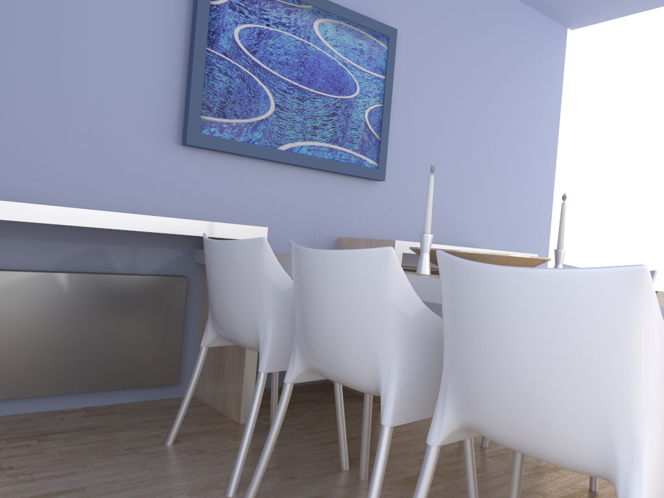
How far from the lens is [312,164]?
3076 millimetres

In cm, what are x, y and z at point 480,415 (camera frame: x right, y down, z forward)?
(30, 33, 115)

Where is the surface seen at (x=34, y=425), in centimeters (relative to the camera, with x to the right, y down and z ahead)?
(-114, 68, 221)

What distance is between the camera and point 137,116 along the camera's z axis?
2.56 metres

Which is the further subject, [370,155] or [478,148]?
[478,148]

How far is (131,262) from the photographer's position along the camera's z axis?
8.46 ft

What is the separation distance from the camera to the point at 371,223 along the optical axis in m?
3.45

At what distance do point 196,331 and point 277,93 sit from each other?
1.26 m

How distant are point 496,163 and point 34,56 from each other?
303 centimetres

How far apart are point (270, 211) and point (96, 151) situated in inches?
35.7

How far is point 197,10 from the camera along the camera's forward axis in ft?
8.63

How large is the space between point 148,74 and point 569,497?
2384 millimetres

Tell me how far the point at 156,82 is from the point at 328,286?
1.63 meters

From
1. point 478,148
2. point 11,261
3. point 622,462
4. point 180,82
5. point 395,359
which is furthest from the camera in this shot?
point 478,148

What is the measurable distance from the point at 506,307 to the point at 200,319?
2.02 metres

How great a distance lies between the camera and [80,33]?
94.4 inches

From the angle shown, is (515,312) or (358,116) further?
(358,116)

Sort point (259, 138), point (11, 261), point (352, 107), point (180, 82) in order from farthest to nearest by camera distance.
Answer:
point (352, 107), point (259, 138), point (180, 82), point (11, 261)

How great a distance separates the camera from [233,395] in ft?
8.20

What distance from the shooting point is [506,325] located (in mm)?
1046

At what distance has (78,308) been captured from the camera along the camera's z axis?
7.78 feet

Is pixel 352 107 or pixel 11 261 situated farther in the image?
pixel 352 107

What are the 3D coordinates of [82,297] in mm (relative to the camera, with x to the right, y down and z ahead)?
(-1035, 203, 2381)
